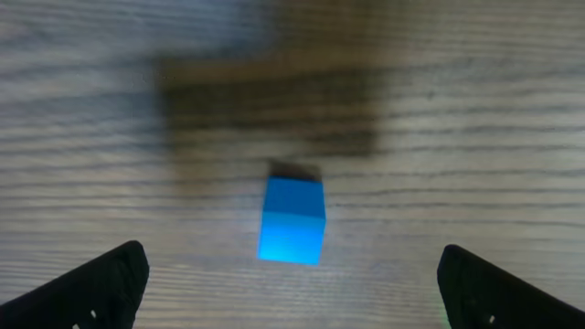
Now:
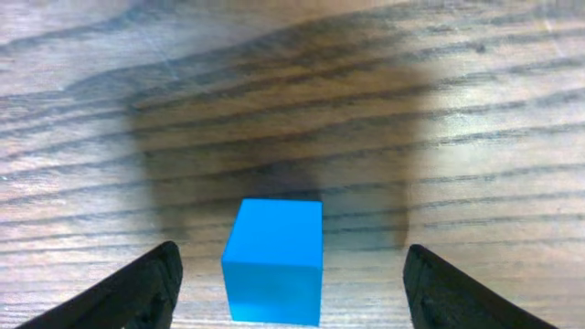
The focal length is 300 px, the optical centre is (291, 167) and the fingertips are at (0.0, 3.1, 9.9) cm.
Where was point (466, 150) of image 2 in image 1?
[418, 156]
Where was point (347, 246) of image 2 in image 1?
[337, 216]
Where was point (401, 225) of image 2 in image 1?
[375, 203]
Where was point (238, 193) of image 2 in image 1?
[264, 173]
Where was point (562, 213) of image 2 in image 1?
[478, 202]
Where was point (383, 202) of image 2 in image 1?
[363, 186]
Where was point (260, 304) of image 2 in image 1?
[284, 244]
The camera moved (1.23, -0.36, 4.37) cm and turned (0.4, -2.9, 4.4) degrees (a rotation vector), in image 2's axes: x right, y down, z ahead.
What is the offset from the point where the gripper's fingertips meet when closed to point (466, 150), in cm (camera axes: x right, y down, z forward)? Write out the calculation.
In image 1: (418, 156)
Lens distortion: small
Corrected for the turn = (418, 156) rotated by (-0.4, 2.9, -4.4) degrees = (435, 147)
Shift in x = 435 − 466 = -31 px
Pixels from centre = 435 − 291 = 144 px
Depth = (focal length × move right − pixels from centre × move ahead) / shift = (300 × 1.23 − 144 × 4.37) / (-31) = (369 − 629.28) / (-31) = -260.28 / (-31) = 8.4 cm
Right of the camera = (x − centre x) × depth / focal length = (466 − 291) × 8.4 / 300 = 4.9 cm
Down from the camera = (y − centre y) × depth / focal length = (150 − 167) × 8.4 / 300 = -0.5 cm
From the fingertips = (right, down, depth) − fingertips = (4.9, -0.5, 8.4) − (0.0, 3.1, 9.9) = (4.9, -3.6, -1.5) cm
Is that point where the fingertips would close? no
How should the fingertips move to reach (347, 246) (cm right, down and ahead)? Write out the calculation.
In image 1: (337, 216)
Lens distortion: small
Corrected for the turn = (337, 216) rotated by (-0.4, 2.9, -4.4) degrees = (356, 214)
Shift in y = 214 − 246 = -32 px
Pixels from centre = 214 − 167 = 47 px
Depth = (focal length × move down − pixels from centre × move ahead) / shift = (300 × (-0.36) − 47 × 4.37) / (-32) = (-108 − 205.39) / (-32) = -313.39 / (-32) = 9.8 cm
Right of the camera = (x − centre x) × depth / focal length = (347 − 291) × 9.8 / 300 = 1.8 cm
Down from the camera = (y − centre y) × depth / focal length = (246 − 167) × 9.8 / 300 = 2.6 cm
From the fingertips = (right, down, depth) − fingertips = (1.8, 2.6, 9.8) − (0.0, 3.1, 9.9) = (1.8, -0.5, -0.1) cm
Is that point where the fingertips would close? yes
